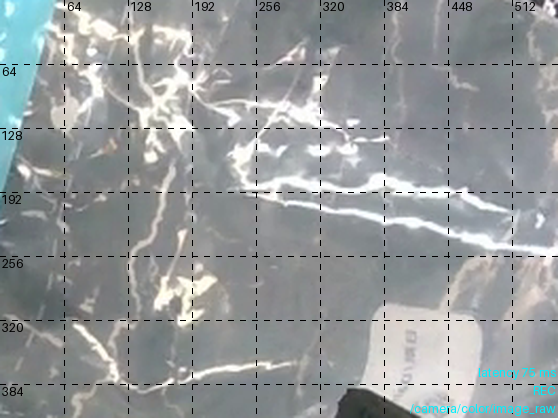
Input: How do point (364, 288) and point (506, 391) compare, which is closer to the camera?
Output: Point (364, 288)
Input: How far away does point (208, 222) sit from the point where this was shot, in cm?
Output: 19.2 cm
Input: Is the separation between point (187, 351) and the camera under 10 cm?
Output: Nope
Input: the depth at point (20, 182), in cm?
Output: 15.7 cm
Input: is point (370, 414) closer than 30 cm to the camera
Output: Yep
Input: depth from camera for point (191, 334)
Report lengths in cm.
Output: 20.4 cm
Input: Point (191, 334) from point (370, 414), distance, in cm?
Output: 7.8 cm
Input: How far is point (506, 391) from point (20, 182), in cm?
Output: 18.1 cm
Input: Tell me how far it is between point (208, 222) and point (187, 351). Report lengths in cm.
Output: 3.3 cm
